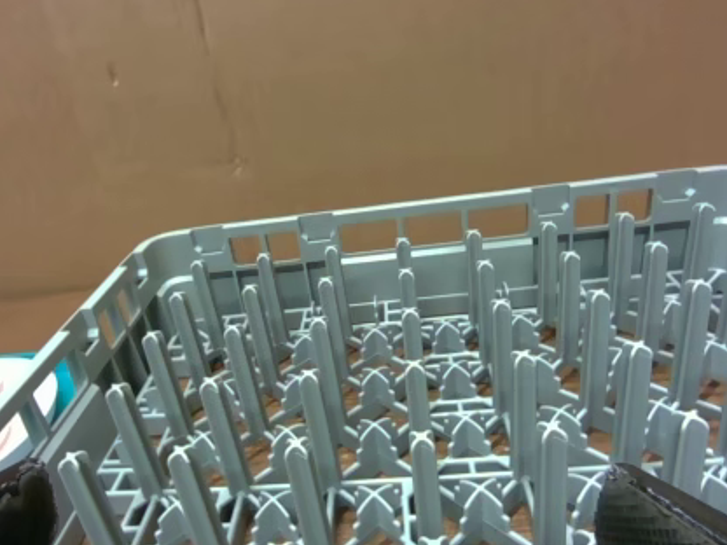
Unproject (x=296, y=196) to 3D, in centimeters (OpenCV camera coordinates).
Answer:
(-7.2, -8.0, 59.5)

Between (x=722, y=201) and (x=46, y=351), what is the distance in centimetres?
48.0

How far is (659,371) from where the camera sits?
1.286ft

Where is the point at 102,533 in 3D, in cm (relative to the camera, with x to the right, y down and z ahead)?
(-12.2, 12.2, 25.3)

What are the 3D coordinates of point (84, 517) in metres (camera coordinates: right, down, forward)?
(-0.129, 0.113, 0.249)

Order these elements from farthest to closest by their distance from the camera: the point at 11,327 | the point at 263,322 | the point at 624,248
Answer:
1. the point at 11,327
2. the point at 624,248
3. the point at 263,322

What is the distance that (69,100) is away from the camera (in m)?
0.56

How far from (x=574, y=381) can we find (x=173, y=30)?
46.4 centimetres

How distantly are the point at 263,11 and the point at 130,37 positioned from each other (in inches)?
5.19

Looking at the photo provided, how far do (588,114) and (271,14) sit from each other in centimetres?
31.4

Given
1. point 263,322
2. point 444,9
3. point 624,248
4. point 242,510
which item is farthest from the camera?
point 444,9

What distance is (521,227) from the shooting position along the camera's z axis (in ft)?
1.66

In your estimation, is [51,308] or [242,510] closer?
[242,510]

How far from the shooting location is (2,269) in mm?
638

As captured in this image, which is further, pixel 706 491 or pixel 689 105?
pixel 689 105

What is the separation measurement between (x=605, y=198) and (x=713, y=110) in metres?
0.19

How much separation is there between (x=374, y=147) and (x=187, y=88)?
194mm

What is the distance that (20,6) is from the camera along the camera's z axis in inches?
20.46

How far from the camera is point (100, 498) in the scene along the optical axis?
0.25 m

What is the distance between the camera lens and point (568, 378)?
1.313ft

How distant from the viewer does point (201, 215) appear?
0.61 m

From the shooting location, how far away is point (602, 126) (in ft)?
1.85

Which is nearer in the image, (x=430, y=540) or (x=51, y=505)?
(x=51, y=505)
